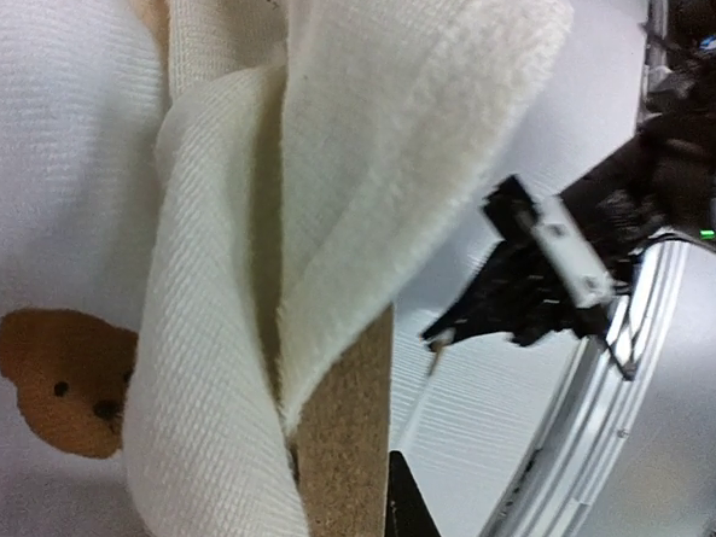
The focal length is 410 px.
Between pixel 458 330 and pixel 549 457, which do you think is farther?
pixel 549 457

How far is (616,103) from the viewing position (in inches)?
13.79

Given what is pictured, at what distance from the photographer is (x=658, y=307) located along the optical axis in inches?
13.95

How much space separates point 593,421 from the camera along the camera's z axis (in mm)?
343

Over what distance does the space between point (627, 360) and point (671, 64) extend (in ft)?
1.172

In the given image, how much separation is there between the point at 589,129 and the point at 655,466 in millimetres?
399

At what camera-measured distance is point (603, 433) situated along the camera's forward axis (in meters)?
0.345

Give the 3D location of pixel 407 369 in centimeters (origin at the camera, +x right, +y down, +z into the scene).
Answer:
(3.9, 8.0, 31.5)

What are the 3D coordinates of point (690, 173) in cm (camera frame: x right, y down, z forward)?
(15.3, -4.3, 14.3)

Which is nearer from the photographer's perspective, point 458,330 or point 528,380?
point 458,330

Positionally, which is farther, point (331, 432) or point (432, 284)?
point (432, 284)

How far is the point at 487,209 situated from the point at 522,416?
0.222 m

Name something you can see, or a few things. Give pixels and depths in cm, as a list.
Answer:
- wooden board (343,436): 6.8 cm

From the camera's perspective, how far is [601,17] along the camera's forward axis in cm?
34.8

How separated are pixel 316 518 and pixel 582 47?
1.503 ft

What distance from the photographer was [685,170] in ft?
0.480

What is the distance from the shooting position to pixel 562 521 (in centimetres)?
34.2

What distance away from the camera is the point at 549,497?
1.108 ft
